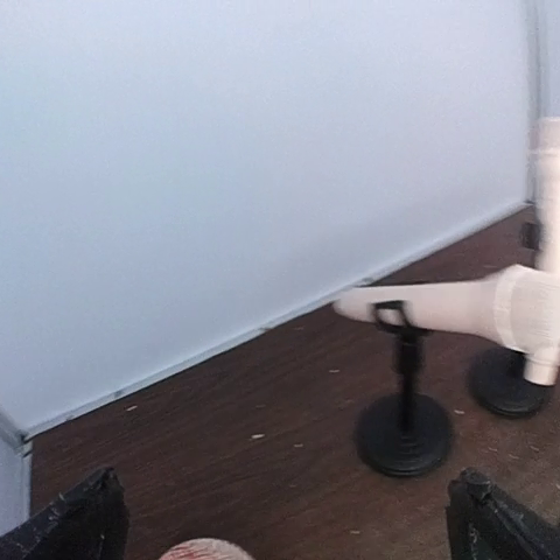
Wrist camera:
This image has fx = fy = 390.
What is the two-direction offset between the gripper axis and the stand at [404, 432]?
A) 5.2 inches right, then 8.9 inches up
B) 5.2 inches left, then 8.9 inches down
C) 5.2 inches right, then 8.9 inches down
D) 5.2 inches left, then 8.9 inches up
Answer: C) 5.2 inches right, then 8.9 inches down
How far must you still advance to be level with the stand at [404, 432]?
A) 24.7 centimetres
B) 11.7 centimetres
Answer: A) 24.7 centimetres
